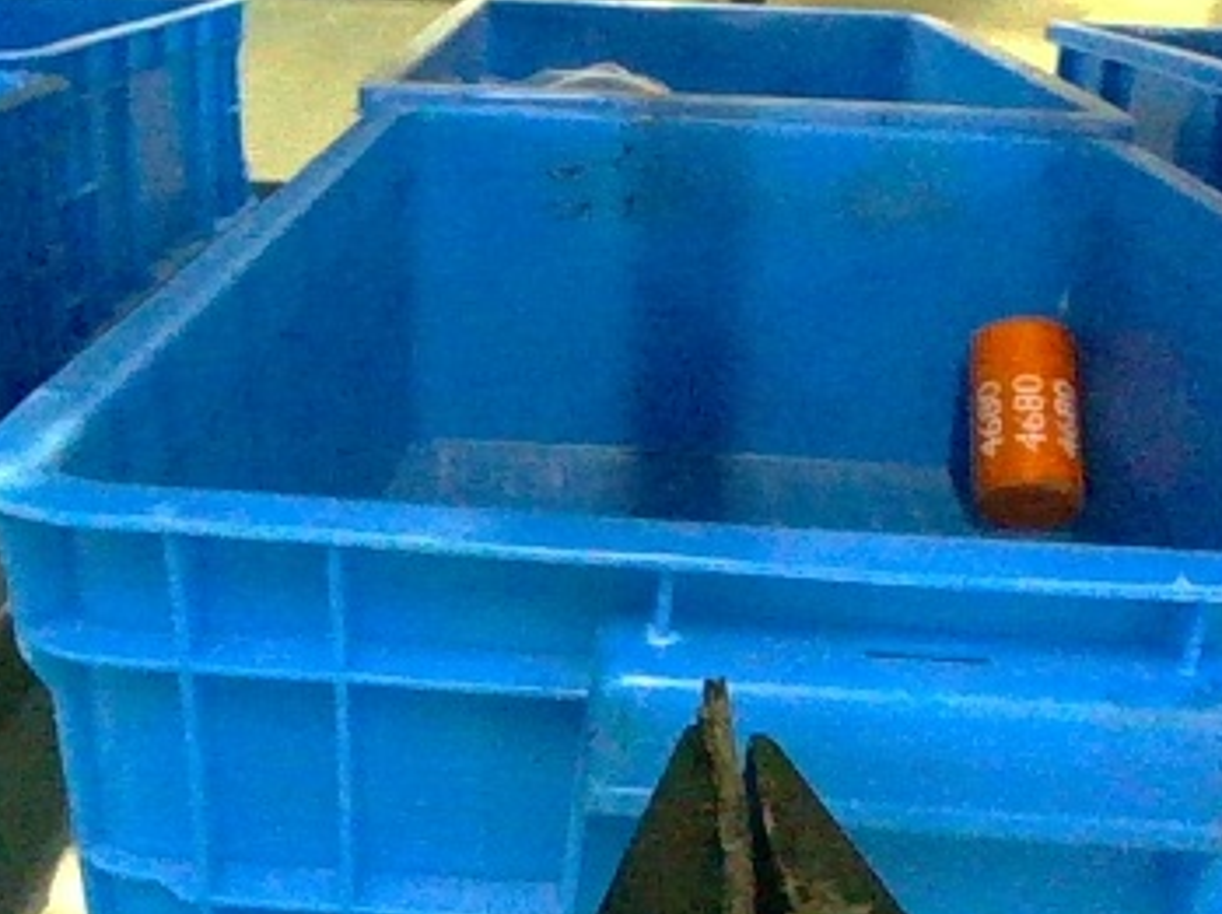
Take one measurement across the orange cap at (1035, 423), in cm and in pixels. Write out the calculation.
Actual size ≈ 4.3 cm
Edge pixels: (971, 423), (1080, 423)
Size in pixels = 1080 − 971 = 109 px
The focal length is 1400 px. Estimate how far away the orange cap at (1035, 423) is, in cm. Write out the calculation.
Depth = focal length × actual size ÷ size in pixels = 1400 × 4.3 ÷ 109 = 55.2 cm
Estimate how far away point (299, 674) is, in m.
0.23
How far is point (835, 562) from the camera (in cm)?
21.2
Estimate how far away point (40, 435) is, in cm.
24.8
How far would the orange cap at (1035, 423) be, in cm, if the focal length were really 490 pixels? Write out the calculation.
Depth = focal length × actual size ÷ size in pixels = 490 × 4.3 ÷ 109 = 19.3 cm
